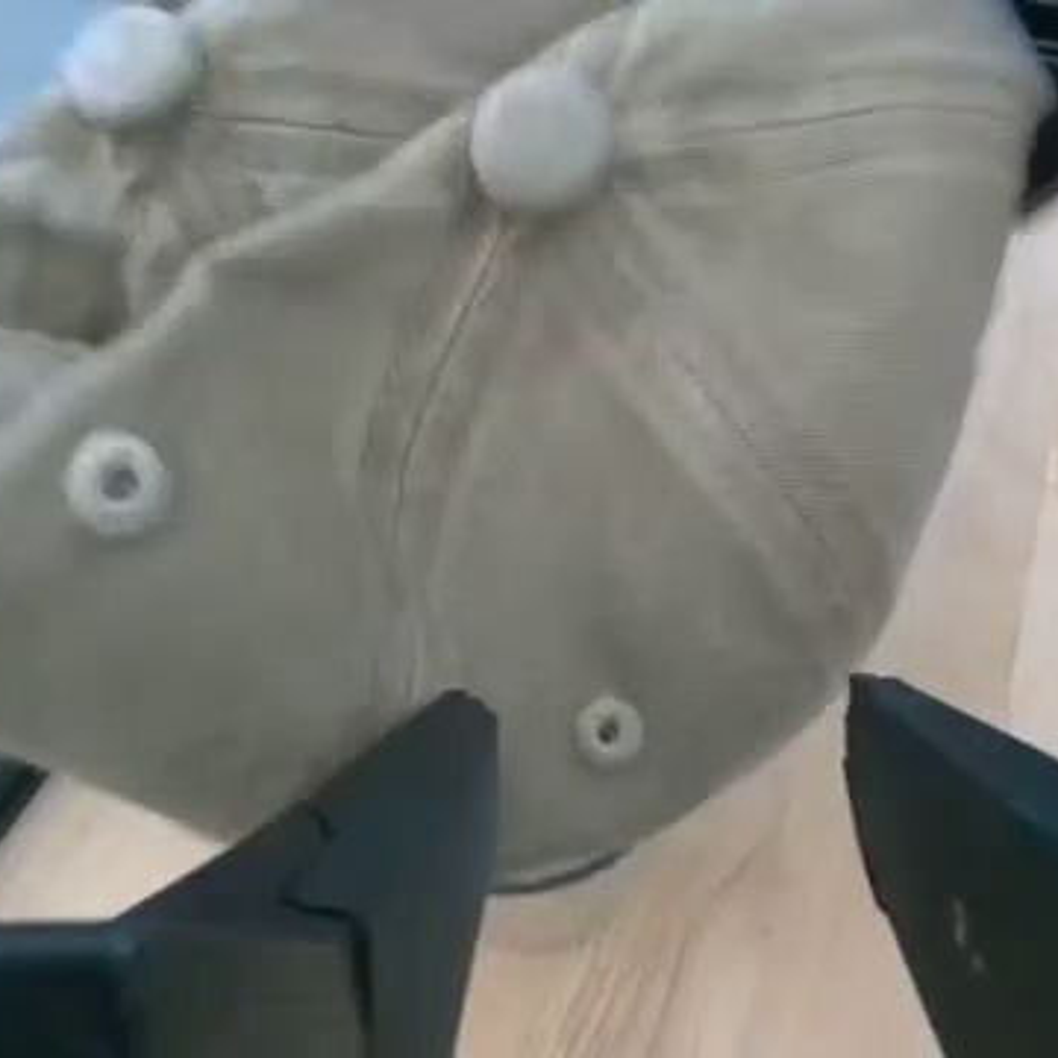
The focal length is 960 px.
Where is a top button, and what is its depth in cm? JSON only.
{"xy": [545, 133], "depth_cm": 10.4}
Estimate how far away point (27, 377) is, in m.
0.11
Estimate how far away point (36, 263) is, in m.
0.12
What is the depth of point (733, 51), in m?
0.11
